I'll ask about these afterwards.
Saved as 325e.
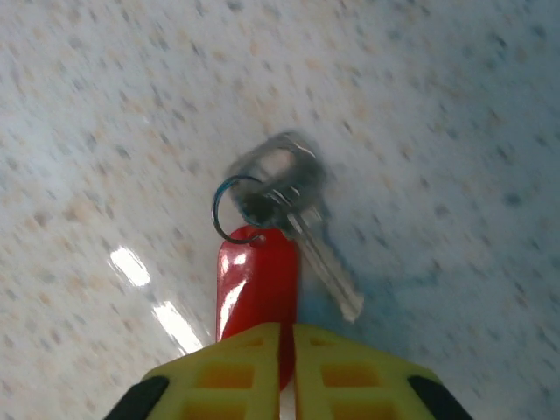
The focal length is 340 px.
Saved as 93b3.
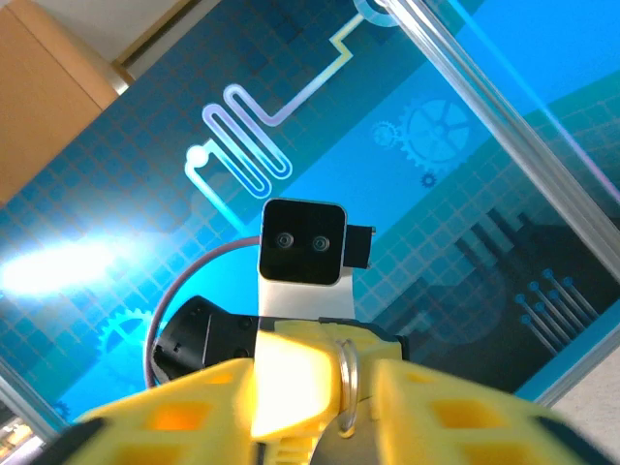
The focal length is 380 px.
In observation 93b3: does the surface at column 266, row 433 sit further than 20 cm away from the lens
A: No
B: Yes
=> A
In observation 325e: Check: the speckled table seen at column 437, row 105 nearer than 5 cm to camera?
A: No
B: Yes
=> A
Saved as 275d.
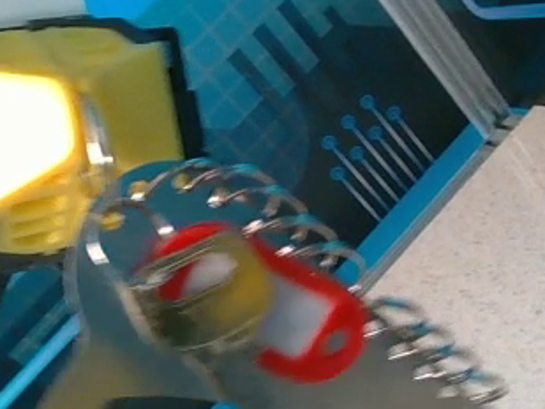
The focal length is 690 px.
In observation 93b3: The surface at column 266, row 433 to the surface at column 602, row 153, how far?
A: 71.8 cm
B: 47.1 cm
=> A
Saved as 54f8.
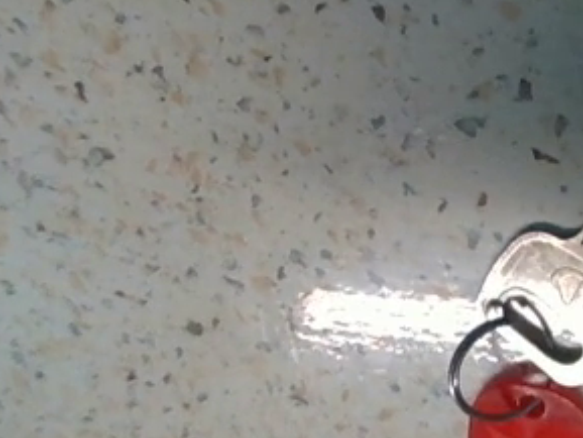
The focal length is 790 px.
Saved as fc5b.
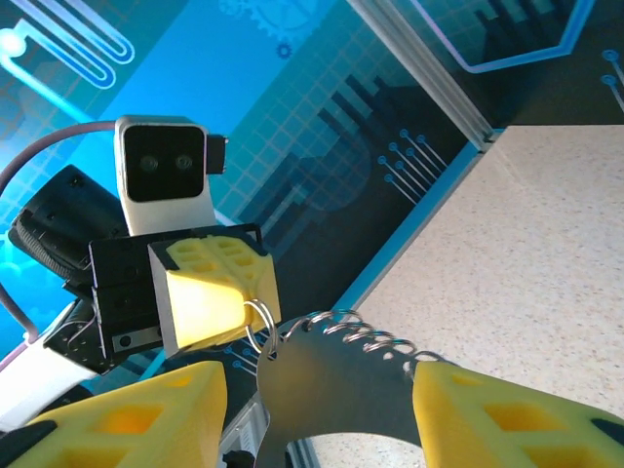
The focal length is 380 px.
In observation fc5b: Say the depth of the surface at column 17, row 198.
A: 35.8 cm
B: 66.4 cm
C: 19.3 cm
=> B
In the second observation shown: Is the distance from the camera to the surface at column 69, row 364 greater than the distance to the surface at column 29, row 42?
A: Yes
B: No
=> B
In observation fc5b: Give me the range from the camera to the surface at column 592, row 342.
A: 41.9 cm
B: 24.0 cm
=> A
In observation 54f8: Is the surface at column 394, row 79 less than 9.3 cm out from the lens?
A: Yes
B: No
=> B
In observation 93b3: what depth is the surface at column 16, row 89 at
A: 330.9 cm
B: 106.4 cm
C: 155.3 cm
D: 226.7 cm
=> C
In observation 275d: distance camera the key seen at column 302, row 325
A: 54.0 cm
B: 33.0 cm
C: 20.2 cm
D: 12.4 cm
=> D
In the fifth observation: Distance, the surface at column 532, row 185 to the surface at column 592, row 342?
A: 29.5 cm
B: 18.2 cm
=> A
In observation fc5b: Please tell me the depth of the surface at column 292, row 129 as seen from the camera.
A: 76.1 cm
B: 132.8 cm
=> A
